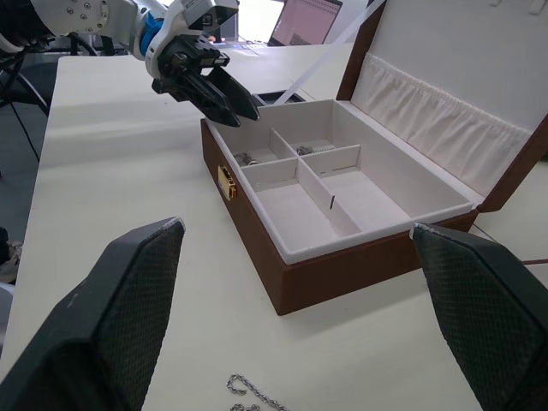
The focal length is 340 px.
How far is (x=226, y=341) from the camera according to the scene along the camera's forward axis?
22.3 cm

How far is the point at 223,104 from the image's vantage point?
318 mm

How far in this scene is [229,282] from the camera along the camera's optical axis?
0.855 ft

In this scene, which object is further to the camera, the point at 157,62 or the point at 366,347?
the point at 157,62

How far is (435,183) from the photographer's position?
291 mm

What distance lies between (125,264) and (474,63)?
1.032 ft

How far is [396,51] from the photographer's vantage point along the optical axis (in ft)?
1.137

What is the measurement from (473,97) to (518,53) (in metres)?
0.042

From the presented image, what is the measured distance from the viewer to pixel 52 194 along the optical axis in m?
0.329

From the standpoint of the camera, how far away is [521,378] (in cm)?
6.1

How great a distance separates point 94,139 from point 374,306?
37.9 centimetres

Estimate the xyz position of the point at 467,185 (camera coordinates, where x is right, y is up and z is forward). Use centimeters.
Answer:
(16.9, 1.8, 28.9)

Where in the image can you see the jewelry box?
(342, 222)

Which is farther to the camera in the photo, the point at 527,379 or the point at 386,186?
the point at 386,186

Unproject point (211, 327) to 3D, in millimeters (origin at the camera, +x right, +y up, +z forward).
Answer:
(-42, -84, 230)

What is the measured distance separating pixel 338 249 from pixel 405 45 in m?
0.241

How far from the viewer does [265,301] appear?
0.817 feet

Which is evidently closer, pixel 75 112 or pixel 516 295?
pixel 516 295
